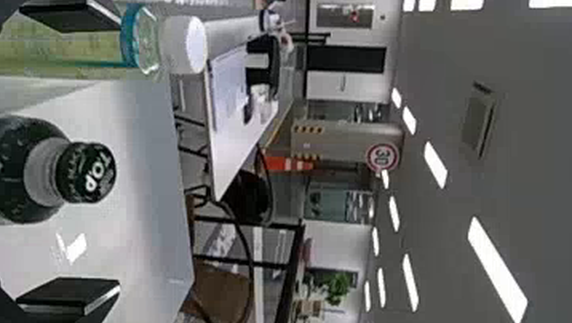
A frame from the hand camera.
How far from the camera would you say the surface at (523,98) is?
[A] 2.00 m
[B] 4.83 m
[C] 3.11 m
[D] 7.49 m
C

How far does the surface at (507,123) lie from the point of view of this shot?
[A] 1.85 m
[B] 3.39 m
B

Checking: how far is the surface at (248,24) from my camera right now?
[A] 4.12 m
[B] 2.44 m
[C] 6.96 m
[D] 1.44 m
D

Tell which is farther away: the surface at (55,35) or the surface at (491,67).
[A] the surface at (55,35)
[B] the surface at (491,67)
B

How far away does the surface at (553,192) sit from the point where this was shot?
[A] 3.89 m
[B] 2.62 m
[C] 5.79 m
B

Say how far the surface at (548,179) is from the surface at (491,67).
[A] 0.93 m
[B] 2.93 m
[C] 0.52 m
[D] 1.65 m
D

